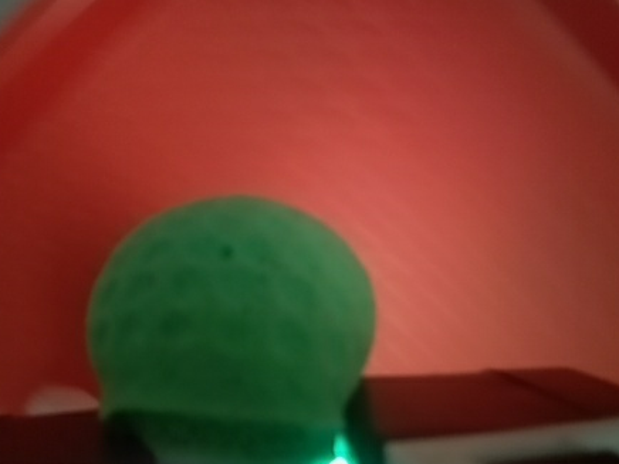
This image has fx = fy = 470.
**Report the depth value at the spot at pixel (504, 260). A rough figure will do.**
The spot at pixel (504, 260) has a depth from the camera of 13 centimetres.

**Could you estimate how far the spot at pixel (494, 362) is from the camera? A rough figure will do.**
The camera sees the spot at pixel (494, 362) at a depth of 13 centimetres.

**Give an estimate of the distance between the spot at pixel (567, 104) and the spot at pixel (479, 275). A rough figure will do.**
Taking depth into account, the spot at pixel (567, 104) and the spot at pixel (479, 275) are 5 centimetres apart.

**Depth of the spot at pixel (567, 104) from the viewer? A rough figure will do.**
From where the picture was taken, the spot at pixel (567, 104) is about 14 centimetres away.

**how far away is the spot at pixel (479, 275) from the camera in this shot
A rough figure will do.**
The spot at pixel (479, 275) has a depth from the camera of 13 centimetres.

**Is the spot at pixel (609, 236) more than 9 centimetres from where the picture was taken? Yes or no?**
yes

